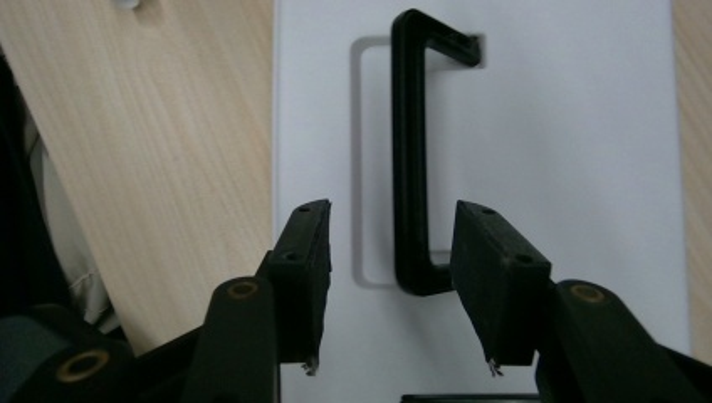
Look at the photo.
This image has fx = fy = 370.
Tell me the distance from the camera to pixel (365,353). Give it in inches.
Around 6.3in.

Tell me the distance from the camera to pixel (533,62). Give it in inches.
Around 6.4in.

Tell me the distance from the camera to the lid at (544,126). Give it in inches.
Around 6.3in.

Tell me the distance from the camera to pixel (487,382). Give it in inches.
Around 6.1in.

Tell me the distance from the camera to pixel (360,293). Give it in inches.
Around 6.3in.

